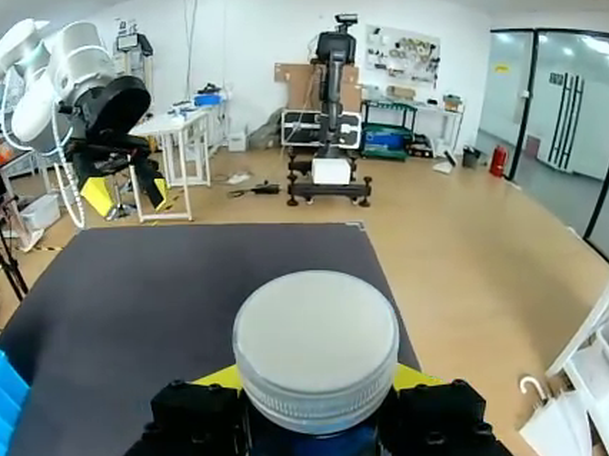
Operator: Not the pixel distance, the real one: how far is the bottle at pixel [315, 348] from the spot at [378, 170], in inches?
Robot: My estimate is 135 inches.
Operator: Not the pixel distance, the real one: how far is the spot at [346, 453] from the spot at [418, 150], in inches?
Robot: My estimate is 168 inches.
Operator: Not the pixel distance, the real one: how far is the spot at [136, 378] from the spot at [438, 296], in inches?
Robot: My estimate is 64 inches.
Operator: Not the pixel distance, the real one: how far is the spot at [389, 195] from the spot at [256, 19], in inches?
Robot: My estimate is 114 inches.
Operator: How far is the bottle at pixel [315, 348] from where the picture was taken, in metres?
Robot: The depth is 0.06 metres.
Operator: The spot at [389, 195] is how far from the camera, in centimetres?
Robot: Its depth is about 273 centimetres.
